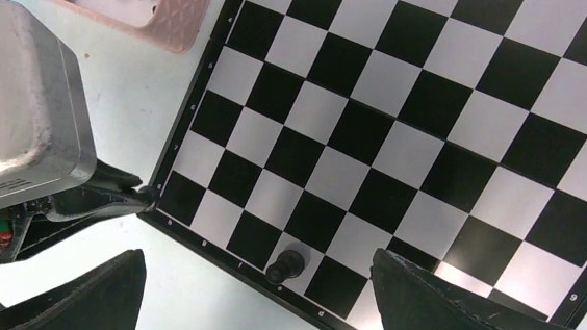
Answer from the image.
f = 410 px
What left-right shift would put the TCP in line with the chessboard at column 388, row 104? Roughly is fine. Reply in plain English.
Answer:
Best guess: 0.08 metres right.
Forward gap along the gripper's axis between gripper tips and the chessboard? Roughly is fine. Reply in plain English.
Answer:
0.13 metres ahead.
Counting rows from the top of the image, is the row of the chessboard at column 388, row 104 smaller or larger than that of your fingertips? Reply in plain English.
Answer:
The row number is smaller for the chessboard at column 388, row 104.
